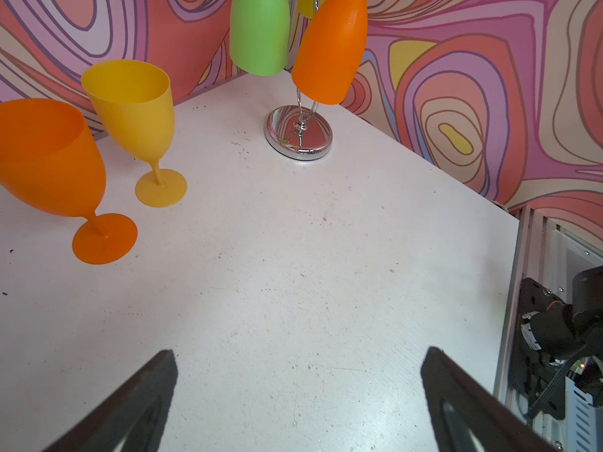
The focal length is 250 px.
Query: To extend this photo's scene beyond the gripper, continuing away from the orange goblet located at (x=27, y=138), should I add canvas on the left or right edge?
Result: right
Query: For the orange goblet located at (x=27, y=138) to have a smaller x coordinate than the yellow goblet located at (x=125, y=85), which way must the x-axis increase across the image: left or right?
Result: right
Query: Dragging the yellow goblet located at (x=125, y=85) to the right in the image: toward the centre or away from the centre?
Result: toward the centre
